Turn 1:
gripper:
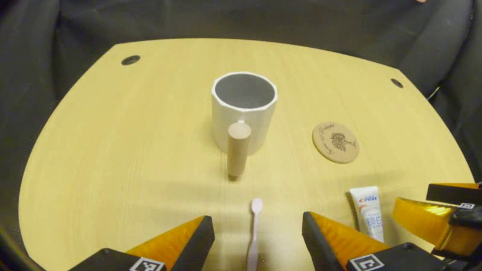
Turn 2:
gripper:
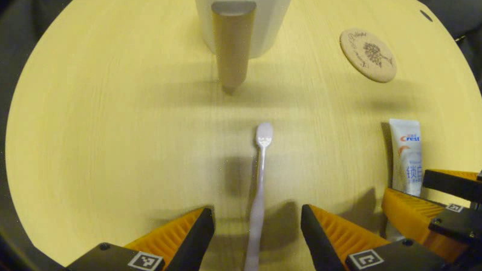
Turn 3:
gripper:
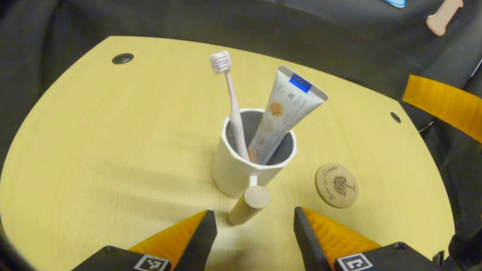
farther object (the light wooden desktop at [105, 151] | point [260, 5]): point [260, 5]
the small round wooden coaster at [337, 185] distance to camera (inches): 11.3
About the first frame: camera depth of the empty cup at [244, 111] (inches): 7.7
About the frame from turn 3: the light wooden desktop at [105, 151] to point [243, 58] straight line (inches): 16.3
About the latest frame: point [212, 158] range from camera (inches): 10.7
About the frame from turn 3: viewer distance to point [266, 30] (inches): 17.9
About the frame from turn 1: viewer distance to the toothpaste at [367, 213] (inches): 6.9
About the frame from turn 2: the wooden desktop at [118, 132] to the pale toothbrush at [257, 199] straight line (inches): 5.7
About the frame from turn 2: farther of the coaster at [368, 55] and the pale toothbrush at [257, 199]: coaster
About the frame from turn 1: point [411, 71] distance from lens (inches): 20.1
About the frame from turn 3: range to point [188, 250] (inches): 3.4
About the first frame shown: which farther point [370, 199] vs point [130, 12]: point [130, 12]
